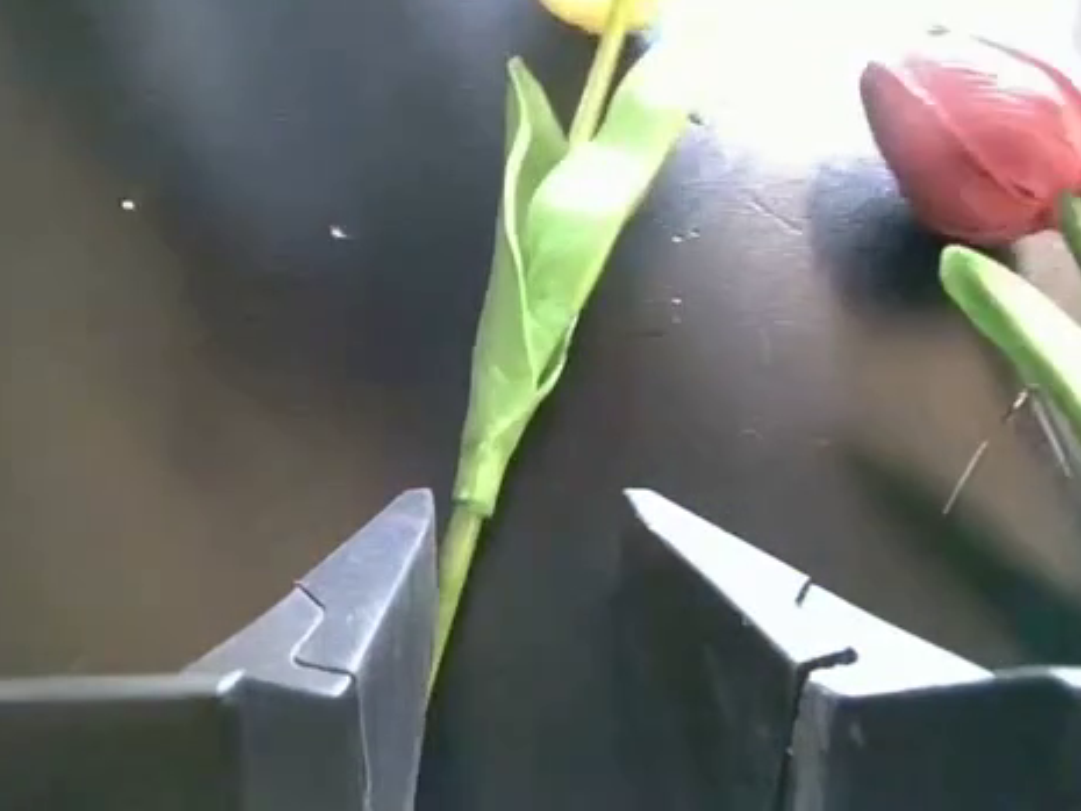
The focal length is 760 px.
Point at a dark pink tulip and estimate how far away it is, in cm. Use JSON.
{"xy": [993, 133], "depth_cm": 12.5}
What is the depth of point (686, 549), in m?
0.08
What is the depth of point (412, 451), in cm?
12.4
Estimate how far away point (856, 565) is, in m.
0.11
